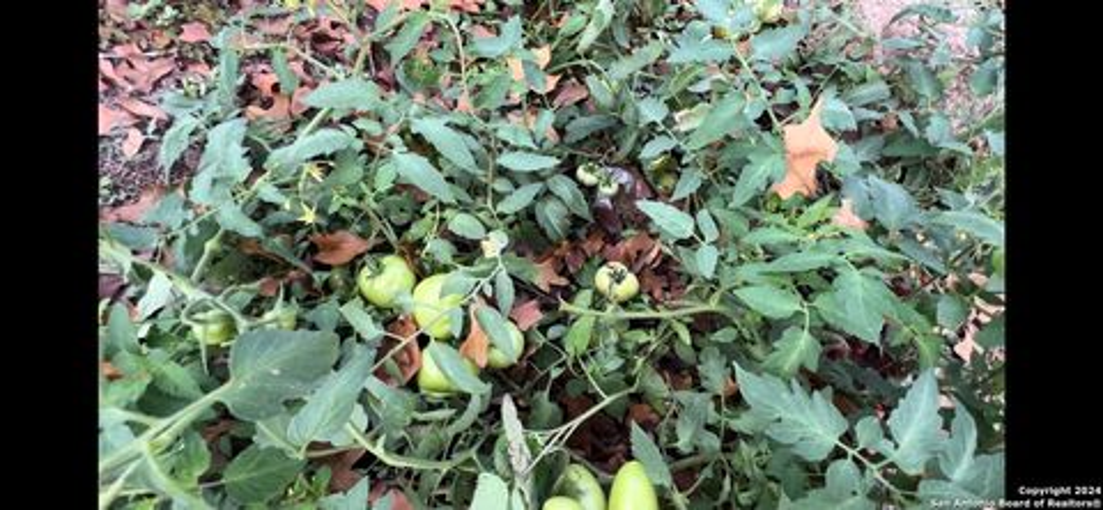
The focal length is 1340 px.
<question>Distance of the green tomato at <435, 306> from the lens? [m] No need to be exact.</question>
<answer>The distance between the lens and the green tomato at <435, 306> is 1.3 m.</answer>
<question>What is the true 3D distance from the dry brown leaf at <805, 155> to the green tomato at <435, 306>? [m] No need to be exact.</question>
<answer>In the real scene, the dry brown leaf at <805, 155> and the green tomato at <435, 306> are separated by 0.4 m, point to point.</answer>
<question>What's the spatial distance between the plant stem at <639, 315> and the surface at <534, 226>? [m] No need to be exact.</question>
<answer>The 3D distance between the plant stem at <639, 315> and the surface at <534, 226> comes to 0.2 m.</answer>
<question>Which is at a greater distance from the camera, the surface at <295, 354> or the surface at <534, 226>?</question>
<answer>Between the surface at <295, 354> and the surface at <534, 226>, the greater distance from the camera belongs to the surface at <534, 226>.</answer>
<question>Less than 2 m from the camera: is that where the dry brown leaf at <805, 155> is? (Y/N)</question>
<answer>Y</answer>
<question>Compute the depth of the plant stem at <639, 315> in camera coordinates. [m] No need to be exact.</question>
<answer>The camera is separated from the plant stem at <639, 315> by 1.3 m.</answer>
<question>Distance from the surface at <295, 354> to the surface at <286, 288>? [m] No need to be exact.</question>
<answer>Taking depth into account, the surface at <286, 288> and the surface at <295, 354> are 0.4 m apart.</answer>
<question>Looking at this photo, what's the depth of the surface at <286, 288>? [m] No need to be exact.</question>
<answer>The surface at <286, 288> sits 1.4 m from the camera.</answer>
